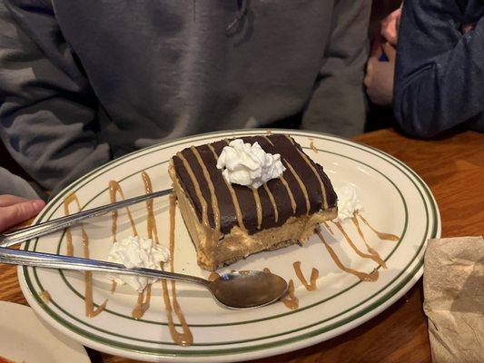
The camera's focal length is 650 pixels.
Question: will need to grip the chocolate peanut butter pie slice, how wide is it
[metres] Return JSON.
Answer: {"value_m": 0.100}

Question: Depth reading at the chocolate ganache topping? [metres] Return JSON.
Answer: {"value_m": 0.409}

